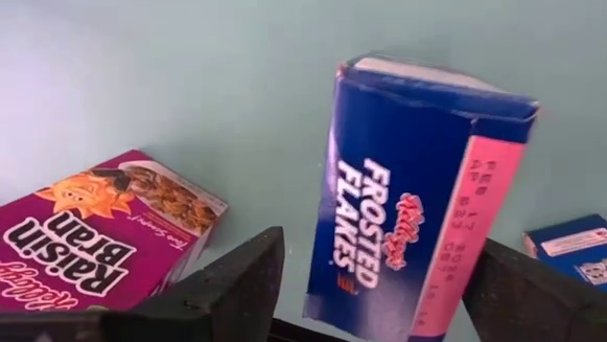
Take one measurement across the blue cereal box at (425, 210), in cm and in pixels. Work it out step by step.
Physical size ≈ 4.0 cm
Edges: (324, 176), (488, 231)
Size in pixels = √((488 - 324)² + (231 - 176)²) = 173 px
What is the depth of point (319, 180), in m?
0.209
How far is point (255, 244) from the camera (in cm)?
9.1
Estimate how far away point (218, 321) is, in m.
0.062
